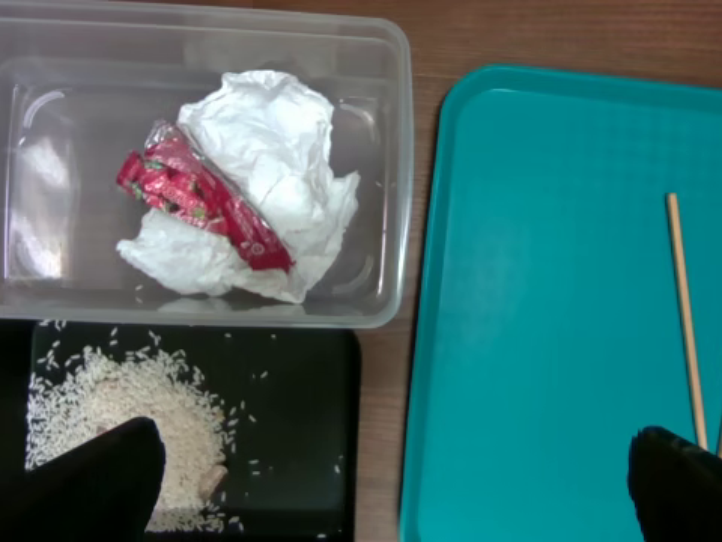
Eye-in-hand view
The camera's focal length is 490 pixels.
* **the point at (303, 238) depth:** 36.6 cm
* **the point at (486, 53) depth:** 39.1 cm
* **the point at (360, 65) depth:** 33.8 cm
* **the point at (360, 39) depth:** 30.1 cm
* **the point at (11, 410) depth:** 38.5 cm
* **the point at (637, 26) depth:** 38.7 cm
